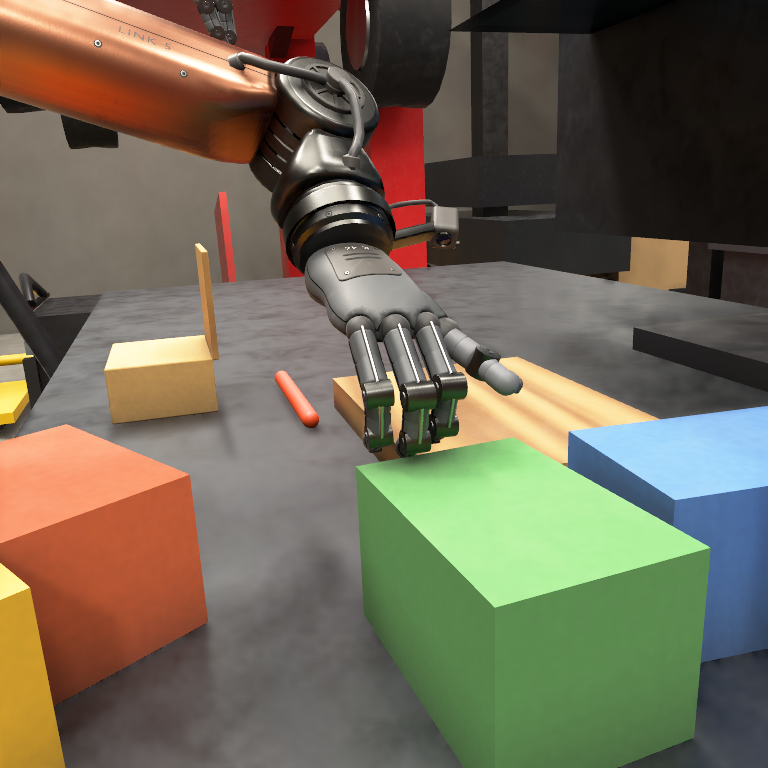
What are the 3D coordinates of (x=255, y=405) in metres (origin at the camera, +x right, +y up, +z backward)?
(-0.131, -0.022, -0.721)

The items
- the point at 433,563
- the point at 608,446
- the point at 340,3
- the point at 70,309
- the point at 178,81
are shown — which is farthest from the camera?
the point at 340,3

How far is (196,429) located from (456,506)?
41.8 cm

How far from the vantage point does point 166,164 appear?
598.3cm

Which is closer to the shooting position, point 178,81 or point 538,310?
point 178,81

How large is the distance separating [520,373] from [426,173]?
5.022 metres

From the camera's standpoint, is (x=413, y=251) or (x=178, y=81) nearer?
(x=178, y=81)

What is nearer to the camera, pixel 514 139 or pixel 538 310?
pixel 538 310

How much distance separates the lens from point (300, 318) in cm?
121.4

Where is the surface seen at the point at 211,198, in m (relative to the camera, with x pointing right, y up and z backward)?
(-1.496, 1.609, -6.152)

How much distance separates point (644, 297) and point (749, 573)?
1.044 metres

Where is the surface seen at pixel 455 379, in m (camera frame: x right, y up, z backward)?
(0.033, 0.002, -0.331)

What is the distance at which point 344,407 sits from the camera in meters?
0.658

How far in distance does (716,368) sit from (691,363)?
0.038 metres

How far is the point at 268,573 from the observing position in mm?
400

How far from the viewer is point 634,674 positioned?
249 mm

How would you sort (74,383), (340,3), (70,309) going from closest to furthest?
(74,383), (70,309), (340,3)

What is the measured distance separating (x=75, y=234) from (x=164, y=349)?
5801 mm

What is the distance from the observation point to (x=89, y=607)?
1.008 ft

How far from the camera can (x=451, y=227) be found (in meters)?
0.464

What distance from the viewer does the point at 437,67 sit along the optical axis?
7.812 ft

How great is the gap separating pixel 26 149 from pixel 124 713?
6.350 m

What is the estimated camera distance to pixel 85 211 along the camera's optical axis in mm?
5889
